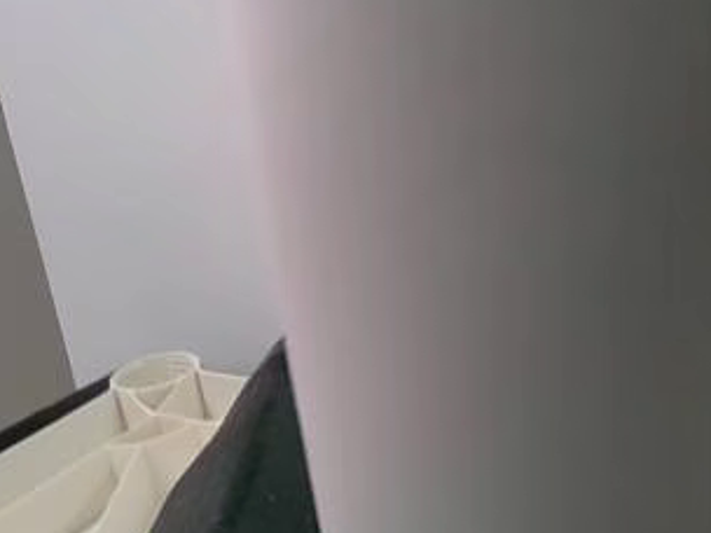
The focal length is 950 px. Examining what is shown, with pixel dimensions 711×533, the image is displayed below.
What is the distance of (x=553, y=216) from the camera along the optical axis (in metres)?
0.047

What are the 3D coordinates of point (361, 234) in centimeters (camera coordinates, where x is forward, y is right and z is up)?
(5.3, 0.0, 0.2)

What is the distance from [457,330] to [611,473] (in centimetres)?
1.3

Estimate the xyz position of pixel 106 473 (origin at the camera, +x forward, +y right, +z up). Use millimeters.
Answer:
(536, -129, -109)

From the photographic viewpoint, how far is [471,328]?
0.052 metres

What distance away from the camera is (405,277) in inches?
2.06

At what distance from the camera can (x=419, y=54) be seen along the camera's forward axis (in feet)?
0.150

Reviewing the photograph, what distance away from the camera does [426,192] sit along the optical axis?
4.9 cm

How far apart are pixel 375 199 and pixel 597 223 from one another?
0.039ft

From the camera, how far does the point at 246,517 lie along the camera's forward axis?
0.064m

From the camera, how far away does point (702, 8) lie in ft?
0.132

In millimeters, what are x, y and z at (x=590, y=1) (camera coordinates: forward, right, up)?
(41, 11, 12)

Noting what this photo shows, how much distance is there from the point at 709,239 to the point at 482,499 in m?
0.021

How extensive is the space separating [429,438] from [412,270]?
0.036 ft

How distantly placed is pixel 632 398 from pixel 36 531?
0.482 metres

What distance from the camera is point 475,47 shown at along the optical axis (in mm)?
44

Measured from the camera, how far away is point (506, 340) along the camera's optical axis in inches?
2.02
